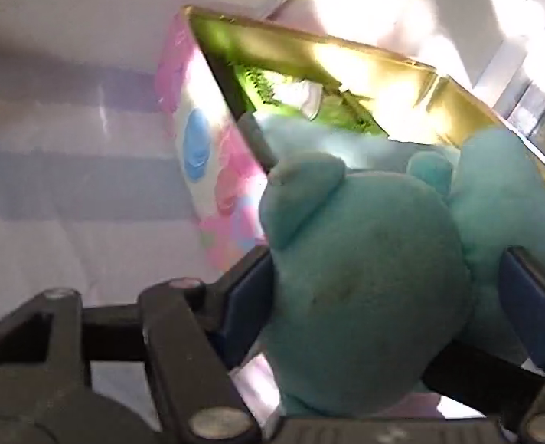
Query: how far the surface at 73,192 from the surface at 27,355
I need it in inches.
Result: 10.0 in
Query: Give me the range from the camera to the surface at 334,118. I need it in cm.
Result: 47.7 cm
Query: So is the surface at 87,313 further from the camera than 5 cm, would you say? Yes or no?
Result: yes
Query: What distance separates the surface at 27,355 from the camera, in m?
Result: 0.091 m
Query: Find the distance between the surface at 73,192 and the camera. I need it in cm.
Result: 33.0 cm
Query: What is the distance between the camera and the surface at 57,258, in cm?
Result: 28.6 cm
